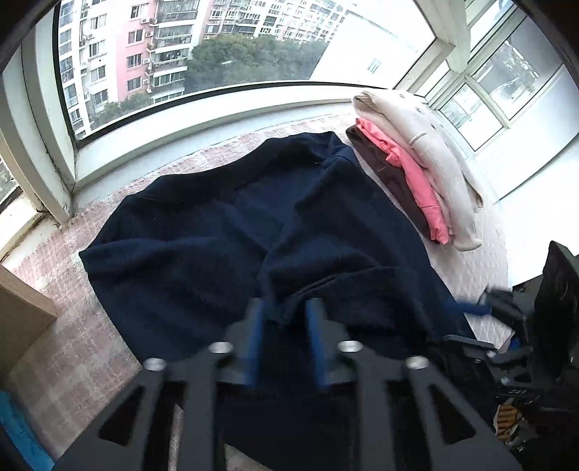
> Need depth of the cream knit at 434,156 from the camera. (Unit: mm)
~238 mm
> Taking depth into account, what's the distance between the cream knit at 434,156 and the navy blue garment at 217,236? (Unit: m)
~0.289 m
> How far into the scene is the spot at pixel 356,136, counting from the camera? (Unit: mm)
~292 mm
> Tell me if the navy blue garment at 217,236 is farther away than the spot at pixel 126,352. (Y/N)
Y
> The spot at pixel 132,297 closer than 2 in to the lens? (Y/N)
N
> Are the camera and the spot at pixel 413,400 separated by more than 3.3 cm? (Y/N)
Y
